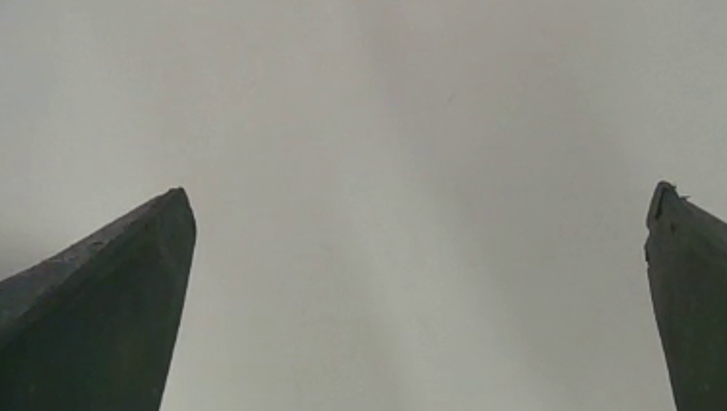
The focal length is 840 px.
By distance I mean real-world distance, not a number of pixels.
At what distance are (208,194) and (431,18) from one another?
6.48 inches

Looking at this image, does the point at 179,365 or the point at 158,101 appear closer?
the point at 179,365

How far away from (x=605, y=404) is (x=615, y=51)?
0.18 meters

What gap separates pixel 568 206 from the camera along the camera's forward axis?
41.0 centimetres

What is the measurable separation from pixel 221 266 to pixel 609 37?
0.24m

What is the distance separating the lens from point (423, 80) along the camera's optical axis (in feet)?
1.54

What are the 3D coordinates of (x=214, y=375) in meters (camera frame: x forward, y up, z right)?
(0.437, -0.084, -0.074)

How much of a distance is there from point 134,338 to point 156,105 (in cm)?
42.4

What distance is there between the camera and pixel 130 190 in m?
0.51

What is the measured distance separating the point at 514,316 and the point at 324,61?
196 mm

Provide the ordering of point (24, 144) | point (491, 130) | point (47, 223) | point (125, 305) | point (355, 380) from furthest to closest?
point (24, 144) → point (47, 223) → point (491, 130) → point (355, 380) → point (125, 305)

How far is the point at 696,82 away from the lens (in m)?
0.41

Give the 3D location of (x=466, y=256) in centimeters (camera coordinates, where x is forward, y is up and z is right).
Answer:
(41.7, -2.5, 5.1)

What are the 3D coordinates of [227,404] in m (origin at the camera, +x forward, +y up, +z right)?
(0.428, -0.096, -0.065)

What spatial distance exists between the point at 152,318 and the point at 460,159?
323mm

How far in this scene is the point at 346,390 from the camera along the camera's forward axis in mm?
410

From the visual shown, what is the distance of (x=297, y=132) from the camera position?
483mm

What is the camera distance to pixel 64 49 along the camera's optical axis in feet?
1.90

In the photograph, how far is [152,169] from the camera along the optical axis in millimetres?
507

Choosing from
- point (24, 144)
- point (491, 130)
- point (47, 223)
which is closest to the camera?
point (491, 130)

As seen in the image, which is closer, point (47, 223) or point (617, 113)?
point (617, 113)

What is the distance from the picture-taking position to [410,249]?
0.43 meters

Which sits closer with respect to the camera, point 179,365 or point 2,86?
point 179,365
